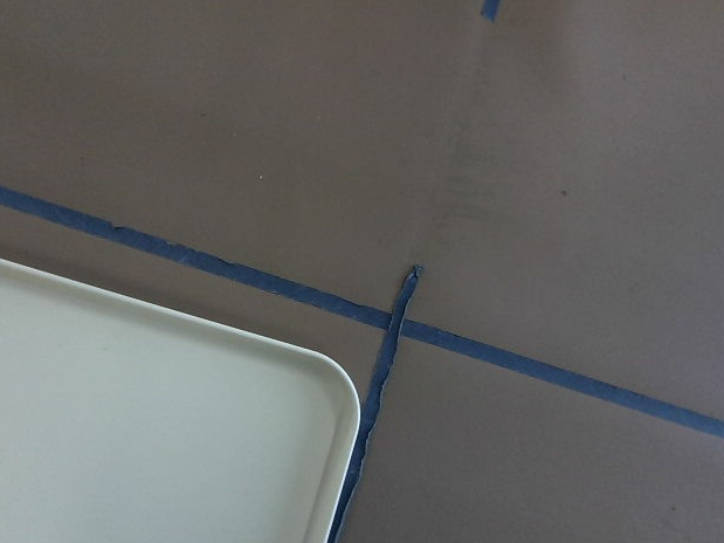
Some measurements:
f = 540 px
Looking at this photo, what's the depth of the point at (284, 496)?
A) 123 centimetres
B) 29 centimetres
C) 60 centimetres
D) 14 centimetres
B)
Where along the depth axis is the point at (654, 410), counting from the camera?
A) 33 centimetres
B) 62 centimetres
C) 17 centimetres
A)
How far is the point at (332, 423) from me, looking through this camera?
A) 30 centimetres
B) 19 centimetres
A)
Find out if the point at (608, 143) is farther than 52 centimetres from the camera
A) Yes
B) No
B)
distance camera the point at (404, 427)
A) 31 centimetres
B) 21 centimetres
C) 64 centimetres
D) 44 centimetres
A)
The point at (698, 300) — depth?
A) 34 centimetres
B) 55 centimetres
A)
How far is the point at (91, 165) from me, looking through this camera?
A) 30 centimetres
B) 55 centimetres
A)
